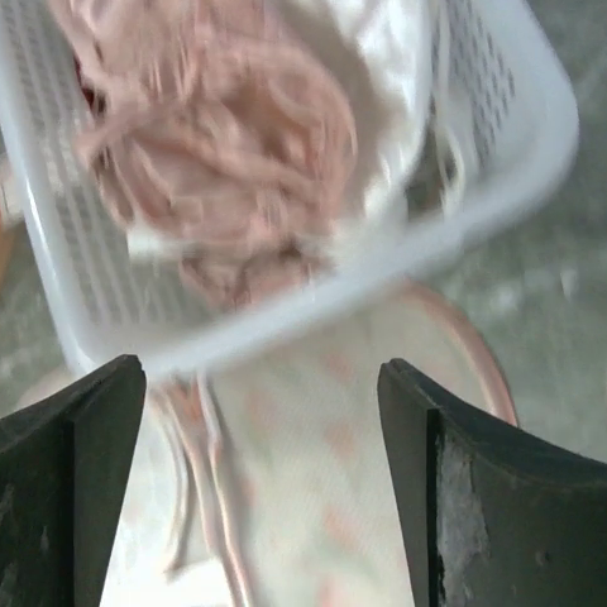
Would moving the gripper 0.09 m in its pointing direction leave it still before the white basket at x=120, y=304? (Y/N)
Y.
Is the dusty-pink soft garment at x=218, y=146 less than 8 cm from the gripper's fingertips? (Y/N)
N.
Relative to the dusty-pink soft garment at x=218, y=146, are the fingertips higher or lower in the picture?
In the picture, the fingertips appear lower than the dusty-pink soft garment at x=218, y=146.
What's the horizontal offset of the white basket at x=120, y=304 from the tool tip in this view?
From here, 9.1 cm left.
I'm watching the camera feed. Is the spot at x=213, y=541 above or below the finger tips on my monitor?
The spot at x=213, y=541 appears below the finger tips in the frame.
